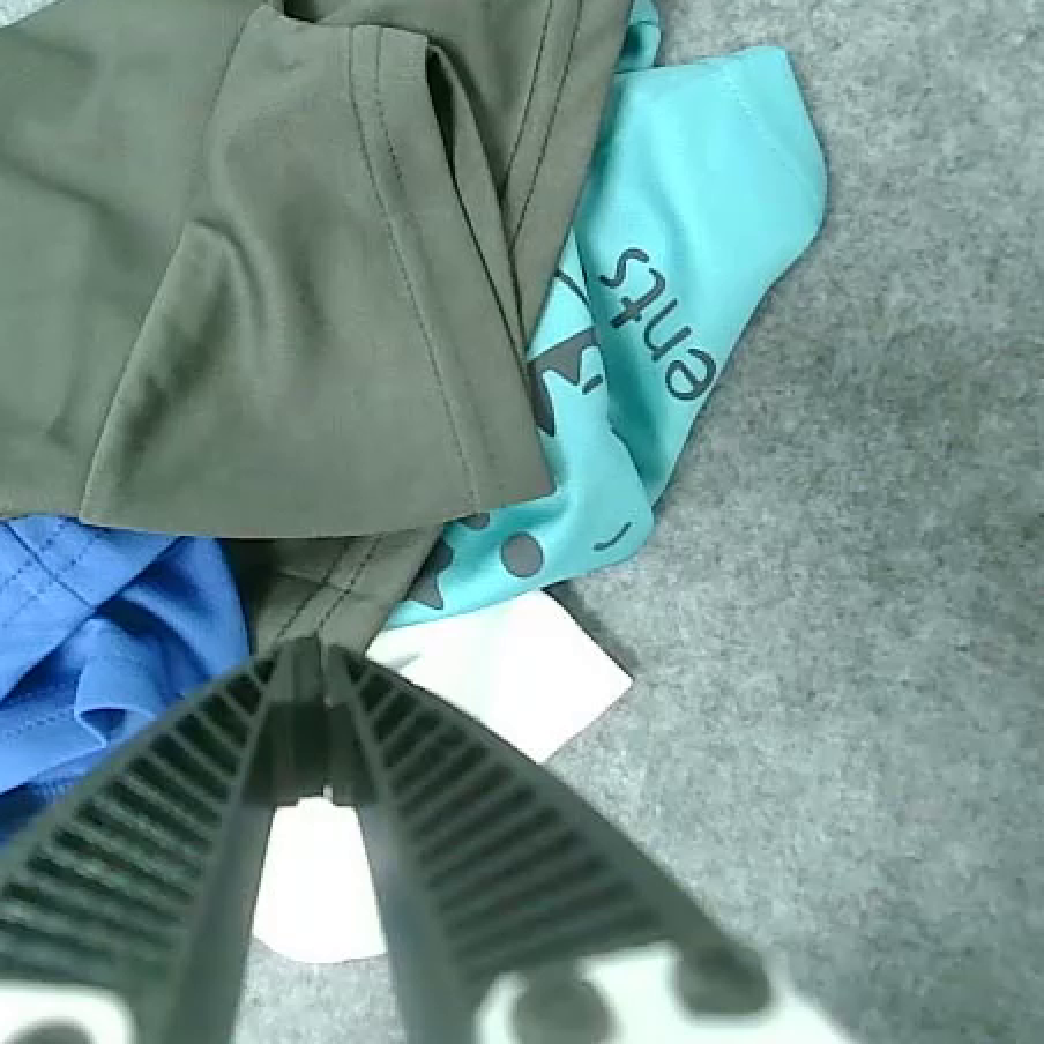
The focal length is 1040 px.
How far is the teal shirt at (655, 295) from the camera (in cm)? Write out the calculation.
Physical size ≈ 14.3 cm
Edges: (539, 587), (754, 48)
Apparent size = √((754 - 539)² + (587 - 48)²) = 580 px
Distance from the camera = focal length × physical size / apparent size = 1040 × 14.3 / 580 = 25.6 cm
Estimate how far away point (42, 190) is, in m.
0.255
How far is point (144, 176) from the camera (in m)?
0.256
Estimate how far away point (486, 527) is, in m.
0.242
